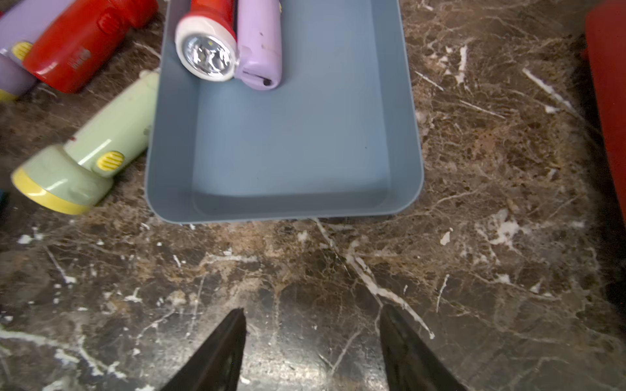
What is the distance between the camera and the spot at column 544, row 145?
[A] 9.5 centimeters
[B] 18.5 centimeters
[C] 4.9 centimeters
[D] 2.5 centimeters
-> B
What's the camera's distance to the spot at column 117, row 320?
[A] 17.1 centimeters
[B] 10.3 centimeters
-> A
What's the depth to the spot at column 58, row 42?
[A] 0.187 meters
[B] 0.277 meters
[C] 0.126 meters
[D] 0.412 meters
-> A
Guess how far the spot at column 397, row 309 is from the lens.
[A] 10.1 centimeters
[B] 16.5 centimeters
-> B
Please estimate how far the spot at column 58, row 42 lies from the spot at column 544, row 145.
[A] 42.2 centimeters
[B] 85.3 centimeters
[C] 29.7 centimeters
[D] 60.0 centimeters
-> A
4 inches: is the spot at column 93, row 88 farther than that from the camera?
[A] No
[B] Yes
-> B
